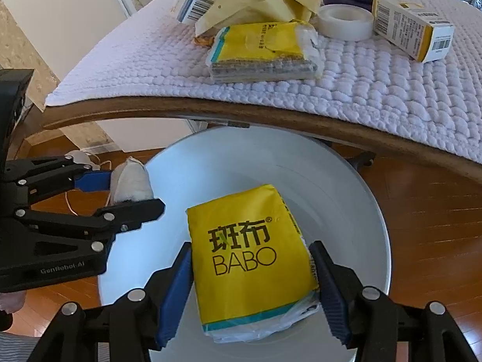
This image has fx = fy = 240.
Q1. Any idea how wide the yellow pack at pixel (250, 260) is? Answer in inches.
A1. Approximately 2.1 inches.

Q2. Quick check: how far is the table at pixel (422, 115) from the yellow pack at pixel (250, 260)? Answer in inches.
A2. It comes to 5.0 inches.

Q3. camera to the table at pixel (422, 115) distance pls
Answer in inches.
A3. I'd say 4.4 inches.

